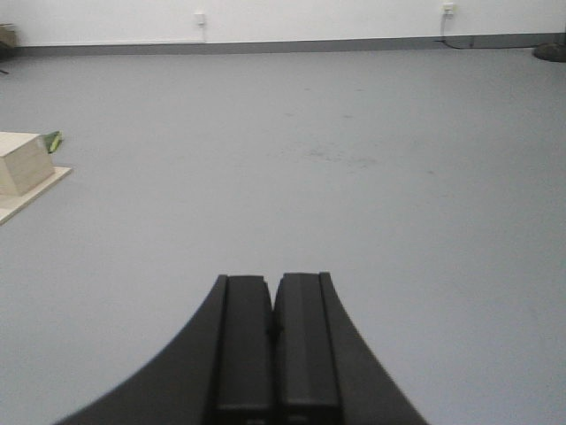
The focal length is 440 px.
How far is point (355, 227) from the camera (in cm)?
154.9
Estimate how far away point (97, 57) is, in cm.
419.4
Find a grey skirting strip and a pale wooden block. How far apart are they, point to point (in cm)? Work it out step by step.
Grey skirting strip: pixel (501, 40), depth ≈ 331.9 cm
Pale wooden block: pixel (26, 166), depth ≈ 199.0 cm
Difference across the image ≈ 301.7 cm
Depth difference = 331.9 − 199.0 = 132.9 cm
Straight-line distance = √(difference across the image² + depth difference²) = √(301.7² + 132.9²) = 329.7 cm
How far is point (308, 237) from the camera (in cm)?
152.8
